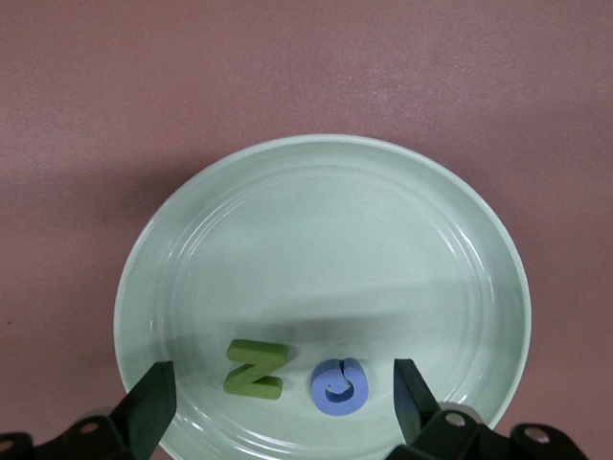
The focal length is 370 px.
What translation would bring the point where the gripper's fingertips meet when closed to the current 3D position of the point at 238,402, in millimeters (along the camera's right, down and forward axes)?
(-29, 36, 42)

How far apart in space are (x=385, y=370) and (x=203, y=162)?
14.6cm

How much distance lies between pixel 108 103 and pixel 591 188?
240 mm

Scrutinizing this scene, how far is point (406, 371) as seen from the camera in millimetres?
134

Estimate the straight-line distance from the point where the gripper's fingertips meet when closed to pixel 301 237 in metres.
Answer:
0.061

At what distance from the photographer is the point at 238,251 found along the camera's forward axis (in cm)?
18.6

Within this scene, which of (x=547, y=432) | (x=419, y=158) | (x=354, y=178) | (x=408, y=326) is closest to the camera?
(x=547, y=432)

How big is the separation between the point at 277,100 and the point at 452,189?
0.090m

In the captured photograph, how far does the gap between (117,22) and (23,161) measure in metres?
0.082

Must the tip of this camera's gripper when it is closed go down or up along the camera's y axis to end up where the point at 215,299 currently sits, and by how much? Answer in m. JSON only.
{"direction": "up", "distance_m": 0.025}

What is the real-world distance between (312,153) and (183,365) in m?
0.130

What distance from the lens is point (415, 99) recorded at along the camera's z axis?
174 mm

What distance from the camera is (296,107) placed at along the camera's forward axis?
0.175 m

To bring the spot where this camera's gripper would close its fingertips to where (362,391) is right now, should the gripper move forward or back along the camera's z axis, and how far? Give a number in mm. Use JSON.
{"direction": "forward", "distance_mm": 35}

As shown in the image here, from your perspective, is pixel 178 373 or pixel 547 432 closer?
pixel 547 432

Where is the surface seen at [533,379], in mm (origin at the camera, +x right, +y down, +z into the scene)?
(128, 85, 210)

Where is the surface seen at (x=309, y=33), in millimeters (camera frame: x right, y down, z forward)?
(1, -90, 167)

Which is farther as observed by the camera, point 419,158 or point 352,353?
point 352,353

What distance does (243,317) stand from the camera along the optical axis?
0.639ft

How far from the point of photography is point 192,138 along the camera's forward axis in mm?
178

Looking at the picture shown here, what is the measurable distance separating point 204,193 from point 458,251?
125 mm

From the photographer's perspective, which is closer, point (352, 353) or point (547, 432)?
point (547, 432)

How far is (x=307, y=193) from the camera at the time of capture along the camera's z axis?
0.586ft

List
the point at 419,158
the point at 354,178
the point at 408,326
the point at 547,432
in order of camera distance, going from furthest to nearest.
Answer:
the point at 408,326 → the point at 354,178 → the point at 419,158 → the point at 547,432

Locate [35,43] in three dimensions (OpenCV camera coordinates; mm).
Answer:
(-124, -86, 168)

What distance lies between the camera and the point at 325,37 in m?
0.168

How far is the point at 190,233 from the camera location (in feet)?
0.583
